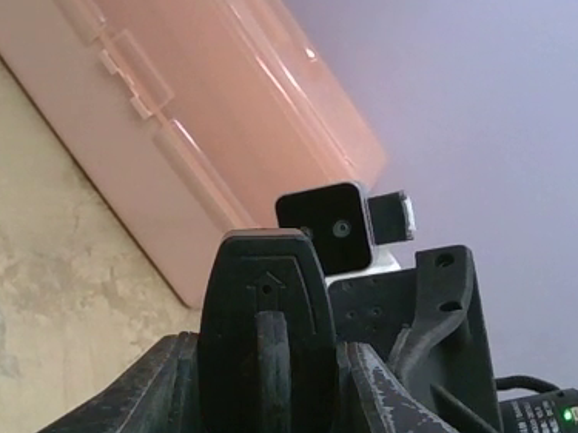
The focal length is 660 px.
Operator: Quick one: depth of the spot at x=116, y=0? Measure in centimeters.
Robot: 56.6 cm.
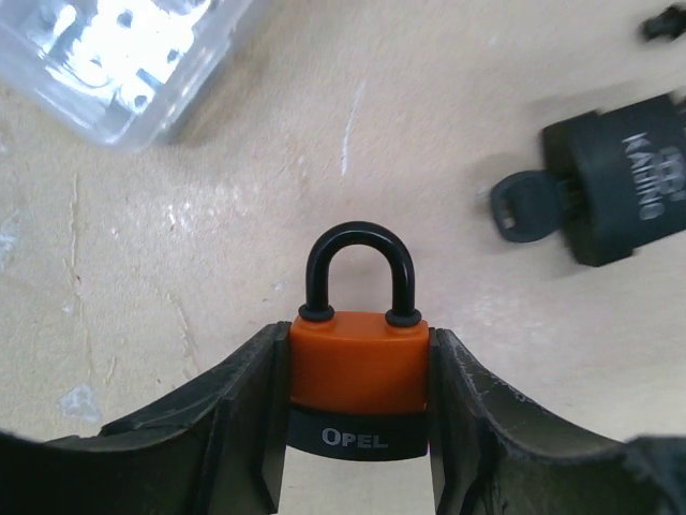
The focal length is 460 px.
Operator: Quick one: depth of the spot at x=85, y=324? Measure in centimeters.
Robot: 19.6 cm.
